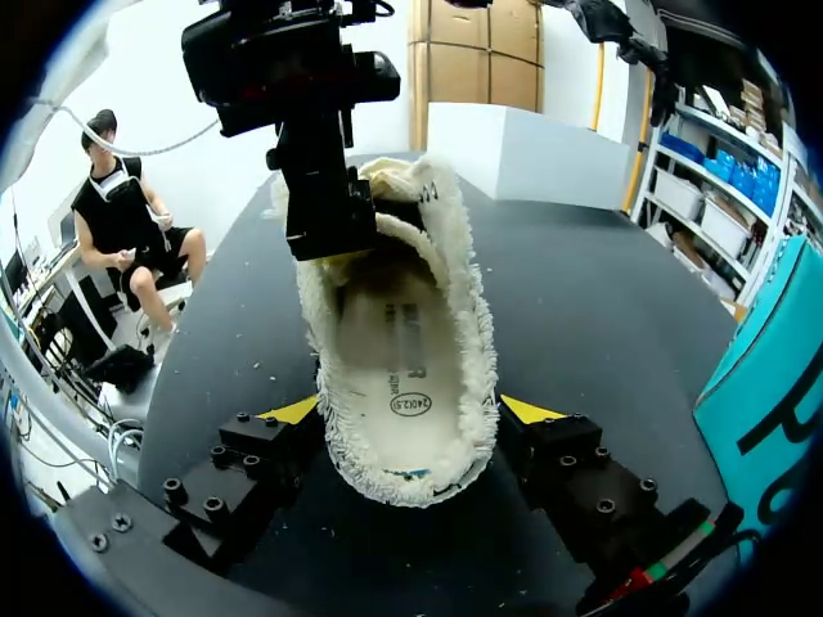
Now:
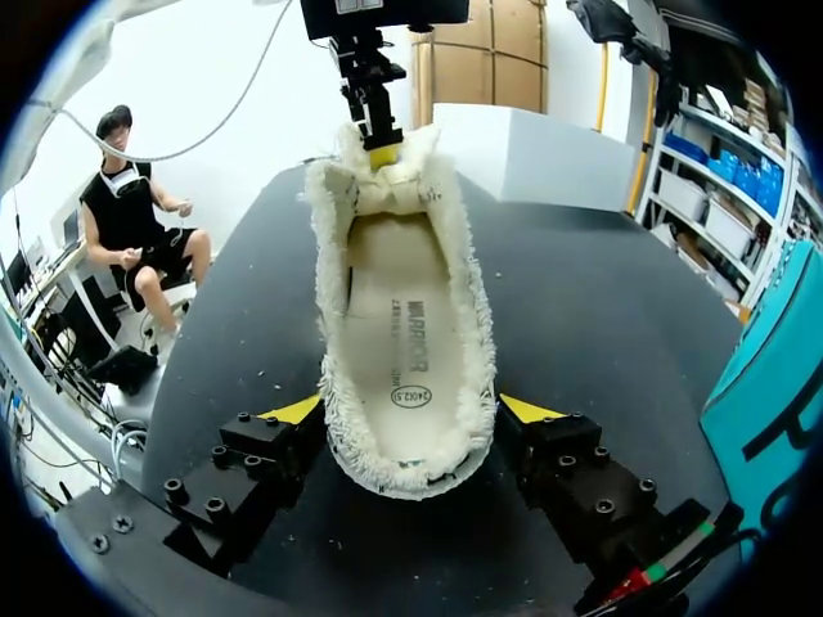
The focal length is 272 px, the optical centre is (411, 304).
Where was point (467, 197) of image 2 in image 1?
[465, 198]
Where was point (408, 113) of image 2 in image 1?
[404, 112]
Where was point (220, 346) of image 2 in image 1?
[216, 345]
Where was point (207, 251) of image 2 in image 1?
[203, 250]
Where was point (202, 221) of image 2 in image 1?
[194, 222]
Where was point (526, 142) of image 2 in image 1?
[521, 141]
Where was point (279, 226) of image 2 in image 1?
[274, 225]
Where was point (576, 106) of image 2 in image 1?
[571, 105]
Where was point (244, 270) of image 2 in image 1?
[240, 269]
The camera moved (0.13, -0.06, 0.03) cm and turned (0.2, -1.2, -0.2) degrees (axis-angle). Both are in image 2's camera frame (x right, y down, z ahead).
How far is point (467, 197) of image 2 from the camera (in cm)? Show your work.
In image 1: (465, 198)
Lens distortion: small
Corrected for the turn = (465, 198) rotated by (-0.2, 1.2, 0.2) degrees = (471, 199)
Shift in x = 471 − 467 = 4 px, too small to triangulate
Estimated depth ≈ 37.0 cm
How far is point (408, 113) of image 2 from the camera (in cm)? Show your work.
In image 1: (404, 112)
Lens distortion: too large to triangulate
Estimated depth ≈ 123.0 cm
